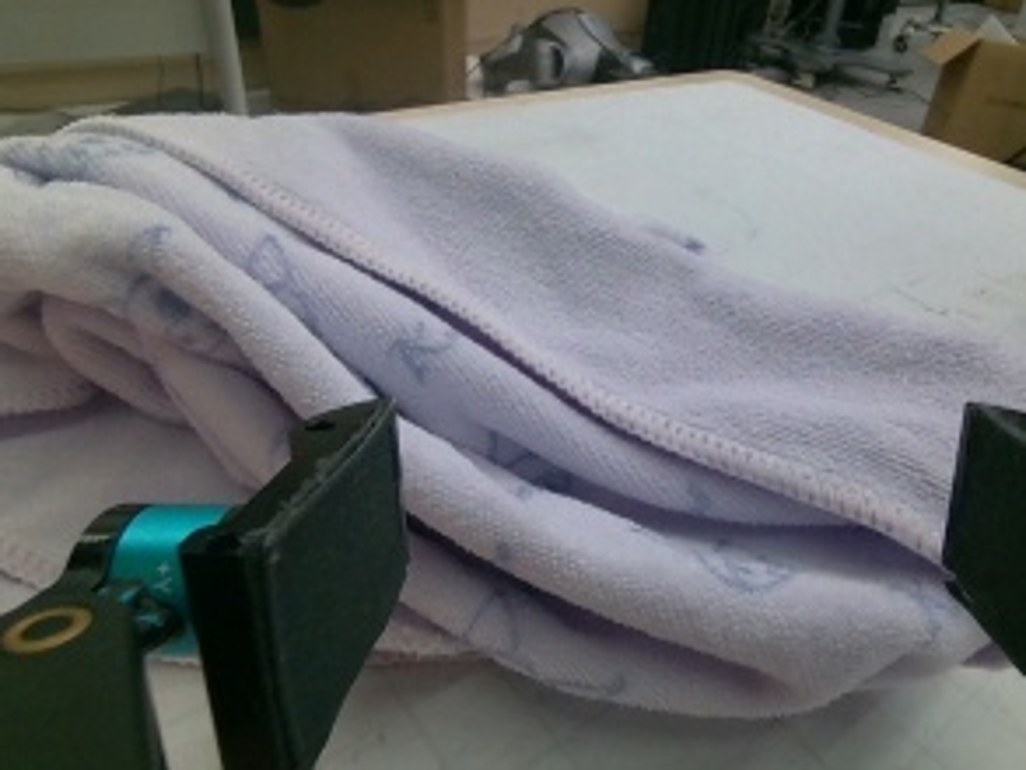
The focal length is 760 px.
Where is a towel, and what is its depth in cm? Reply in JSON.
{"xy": [190, 278], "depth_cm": 12.2}
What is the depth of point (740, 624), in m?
0.112
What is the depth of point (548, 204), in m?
0.181
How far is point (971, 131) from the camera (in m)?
2.550
